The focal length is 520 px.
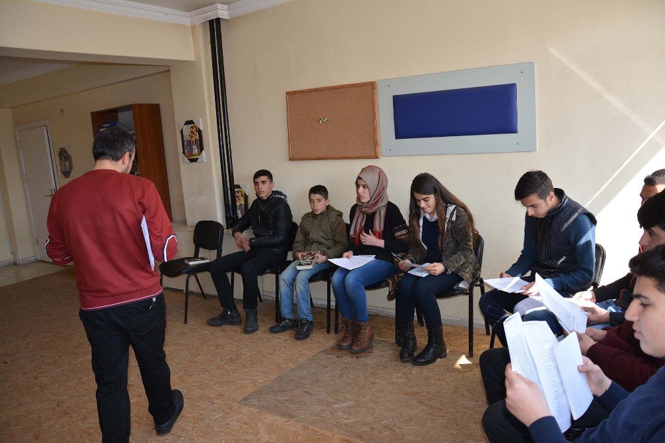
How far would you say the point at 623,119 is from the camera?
3.20m

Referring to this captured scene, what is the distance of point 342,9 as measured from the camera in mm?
4219

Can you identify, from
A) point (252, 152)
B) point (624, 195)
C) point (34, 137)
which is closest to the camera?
point (624, 195)

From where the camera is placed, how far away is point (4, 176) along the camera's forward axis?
25.9ft

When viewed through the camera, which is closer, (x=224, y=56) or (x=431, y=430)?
(x=431, y=430)

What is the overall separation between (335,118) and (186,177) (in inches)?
75.3

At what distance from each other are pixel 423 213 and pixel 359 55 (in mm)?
1469

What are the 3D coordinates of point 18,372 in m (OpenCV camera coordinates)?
(-2.30, 1.11, 3.83)

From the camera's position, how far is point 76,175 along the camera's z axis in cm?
731

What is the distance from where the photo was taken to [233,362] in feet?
12.1

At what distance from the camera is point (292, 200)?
4.86 m

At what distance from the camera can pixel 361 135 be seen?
430 cm

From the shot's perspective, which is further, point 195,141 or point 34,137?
point 34,137

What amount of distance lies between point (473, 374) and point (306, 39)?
3.01 m

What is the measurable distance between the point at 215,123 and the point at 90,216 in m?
2.96

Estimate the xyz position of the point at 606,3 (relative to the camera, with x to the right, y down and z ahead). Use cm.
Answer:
(165, -131, 315)

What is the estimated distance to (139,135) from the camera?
5930 millimetres

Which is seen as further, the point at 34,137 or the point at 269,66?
the point at 34,137

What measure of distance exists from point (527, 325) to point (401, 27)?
3.00m

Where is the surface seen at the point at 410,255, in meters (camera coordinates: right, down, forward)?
(0.55, 0.24, 3.66)

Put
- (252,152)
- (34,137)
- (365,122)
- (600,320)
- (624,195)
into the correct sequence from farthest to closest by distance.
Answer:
(34,137) > (252,152) > (365,122) > (624,195) > (600,320)

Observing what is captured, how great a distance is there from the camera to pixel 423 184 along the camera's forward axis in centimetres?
343

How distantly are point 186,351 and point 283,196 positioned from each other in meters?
1.56
